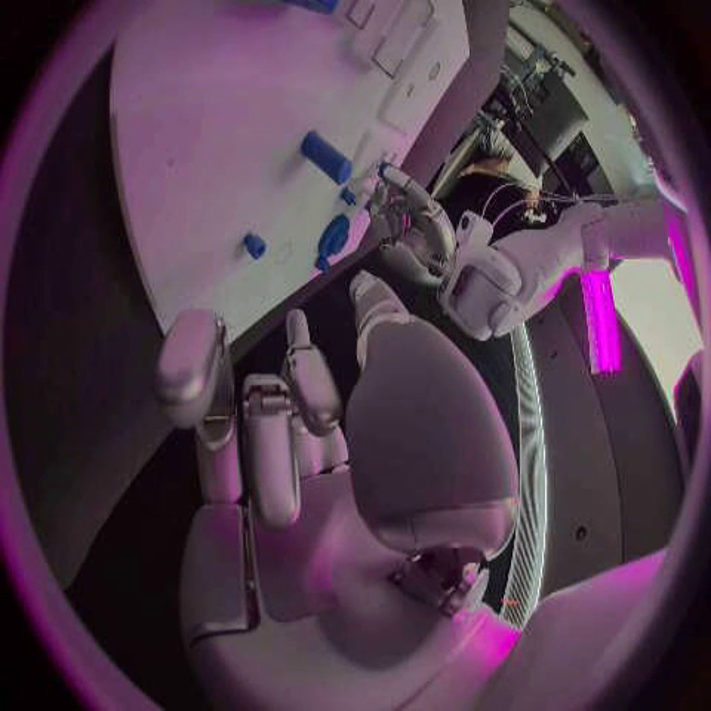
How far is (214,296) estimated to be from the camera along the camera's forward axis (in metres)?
0.142

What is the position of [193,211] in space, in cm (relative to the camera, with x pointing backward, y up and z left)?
(-7.7, 6.1, 8.3)

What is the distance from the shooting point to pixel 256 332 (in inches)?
11.47

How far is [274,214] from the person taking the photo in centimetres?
14.2

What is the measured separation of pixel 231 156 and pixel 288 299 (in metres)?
0.251

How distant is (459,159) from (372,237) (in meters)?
1.476

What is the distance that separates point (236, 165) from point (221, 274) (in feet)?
0.235

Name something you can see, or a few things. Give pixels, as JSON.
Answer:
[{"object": "board", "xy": [208, 134]}]

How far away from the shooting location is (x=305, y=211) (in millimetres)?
180

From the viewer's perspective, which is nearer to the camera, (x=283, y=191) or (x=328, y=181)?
(x=283, y=191)

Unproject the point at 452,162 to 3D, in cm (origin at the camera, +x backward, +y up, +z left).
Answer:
(-122.4, 126.7, -84.4)

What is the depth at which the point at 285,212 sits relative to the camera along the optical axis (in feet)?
0.499

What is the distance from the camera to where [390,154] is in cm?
22.3

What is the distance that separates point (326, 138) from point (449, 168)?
175.7cm

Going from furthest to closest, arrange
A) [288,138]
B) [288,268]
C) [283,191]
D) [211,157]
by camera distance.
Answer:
1. [288,268]
2. [283,191]
3. [288,138]
4. [211,157]

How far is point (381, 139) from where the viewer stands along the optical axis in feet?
0.601

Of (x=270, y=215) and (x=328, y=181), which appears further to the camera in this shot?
(x=328, y=181)

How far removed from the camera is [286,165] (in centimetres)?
11.2
